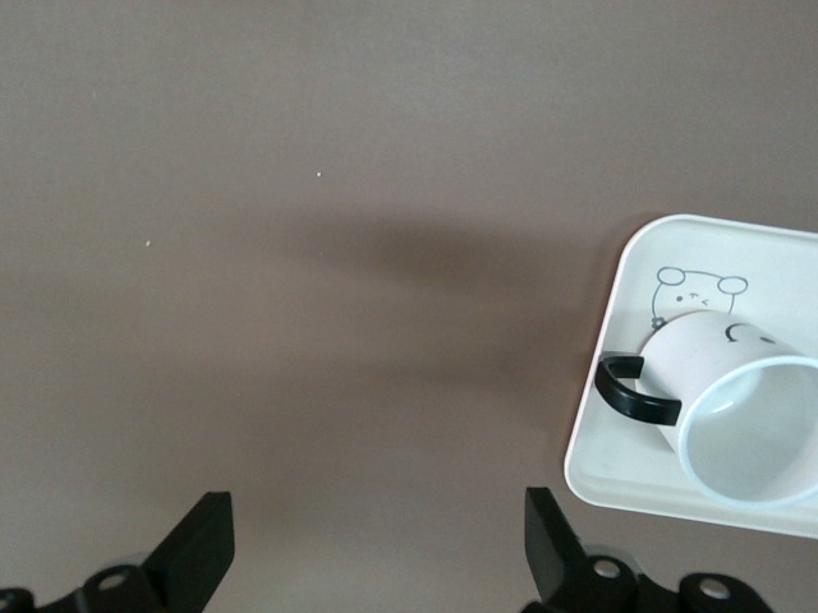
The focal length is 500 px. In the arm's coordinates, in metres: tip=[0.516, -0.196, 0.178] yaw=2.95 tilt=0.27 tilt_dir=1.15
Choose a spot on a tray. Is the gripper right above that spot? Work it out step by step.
Tray: pixel (614, 434)
Going straight down, the gripper lands at: (414, 309)
Error right in the picture ≈ 0.144 m
Error up in the picture ≈ -0.095 m
Picture right, in the arm's axes = (cos(yaw), sin(yaw)) = (cos(2.95), sin(2.95)) = (-0.982, 0.190)
Picture up, in the arm's axes = (-sin(yaw), cos(yaw)) = (-0.190, -0.982)
Move = error right × picture right + error up × picture up = 0.144 × (-0.982, 0.190) + (-0.095) × (-0.190, -0.982) = (-0.123, 0.121) m
New position = tip + move = (0.516, -0.196) + (-0.123, 0.121) = (0.393, -0.075) m
Length of the move = √((-0.123)² + 0.121²) = 0.173 m
Lined up (within 0.02 m)? 0.173 ≥ 0.02, so no
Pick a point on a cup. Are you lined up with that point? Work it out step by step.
Cup: pixel (734, 409)
Going straight down, the gripper lands at: (414, 309)
Error right in the picture ≈ 0.224 m
Error up in the picture ≈ -0.073 m
Picture right, in the arm's axes = (cos(yaw), sin(yaw)) = (cos(2.95), sin(2.95)) = (-0.982, 0.190)
Picture up, in the arm's axes = (-sin(yaw), cos(yaw)) = (-0.190, -0.982)
Move = error right × picture right + error up × picture up = 0.224 × (-0.982, 0.190) + (-0.073) × (-0.190, -0.982) = (-0.206, 0.114) m
New position = tip + move = (0.516, -0.196) + (-0.206, 0.114) = (0.310, -0.082) m
Length of the move = √((-0.206)² + 0.114²) = 0.235 m
Lined up (within 0.02 m)? 0.235 ≥ 0.02, so no
